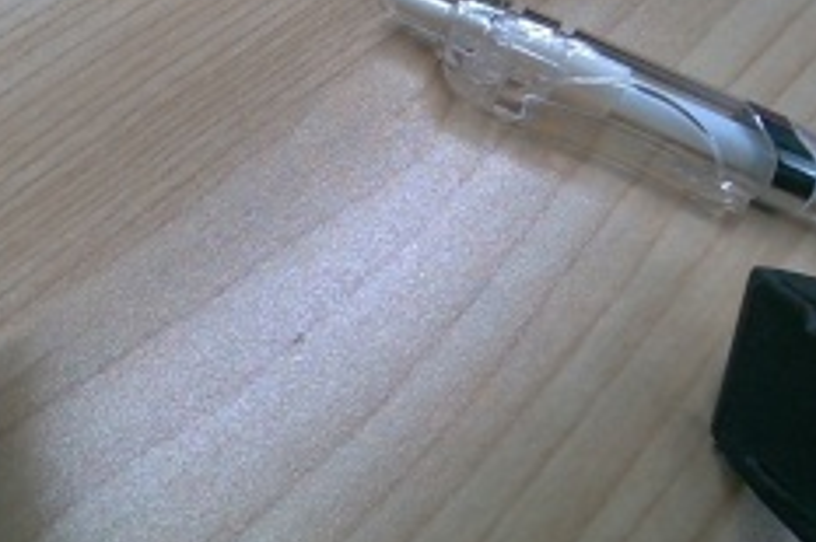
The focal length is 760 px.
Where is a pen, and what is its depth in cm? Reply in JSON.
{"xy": [632, 117], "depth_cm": 10.9}
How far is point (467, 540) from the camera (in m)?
0.090
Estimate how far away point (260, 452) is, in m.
0.094
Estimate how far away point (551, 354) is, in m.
0.100
